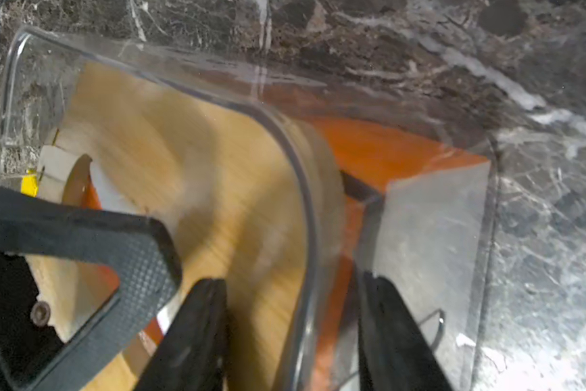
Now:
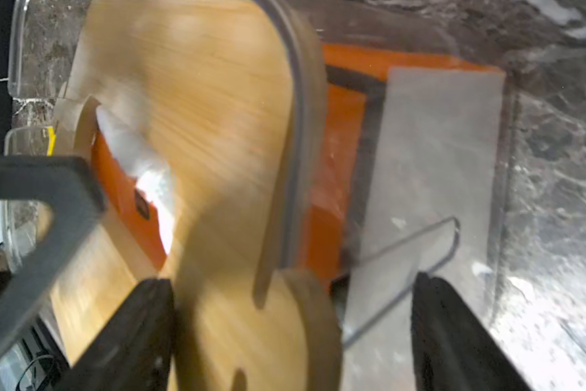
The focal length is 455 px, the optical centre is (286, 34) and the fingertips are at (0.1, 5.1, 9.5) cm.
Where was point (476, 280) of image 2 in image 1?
[458, 351]
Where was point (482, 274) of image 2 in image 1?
[464, 346]
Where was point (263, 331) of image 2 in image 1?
out of view
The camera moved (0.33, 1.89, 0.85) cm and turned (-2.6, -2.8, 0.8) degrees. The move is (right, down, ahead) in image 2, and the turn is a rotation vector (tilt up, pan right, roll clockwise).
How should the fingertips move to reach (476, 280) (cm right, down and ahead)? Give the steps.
In image 1: (458, 351)
Lens distortion: small, but non-square pixels can throw off triangulation
Depth by eye ≈ 15.6 cm
Right of the camera ≈ 6.5 cm
Down from the camera ≈ 7.8 cm
From the fingertips = (right, down, depth) - fingertips = (6.5, 7.8, 15.6) - (0.1, 5.1, 9.5) = (6.4, 2.7, 6.1) cm
Between the fingers? no
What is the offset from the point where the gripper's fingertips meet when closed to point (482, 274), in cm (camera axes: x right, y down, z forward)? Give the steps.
In image 1: (464, 346)
Lens distortion: small, but non-square pixels can throw off triangulation
Depth by eye ≈ 15.7 cm
Right of the camera ≈ 6.8 cm
Down from the camera ≈ 7.7 cm
From the fingertips = (right, down, depth) - fingertips = (6.8, 7.7, 15.7) - (0.1, 5.1, 9.5) = (6.7, 2.6, 6.2) cm
Between the fingers? no
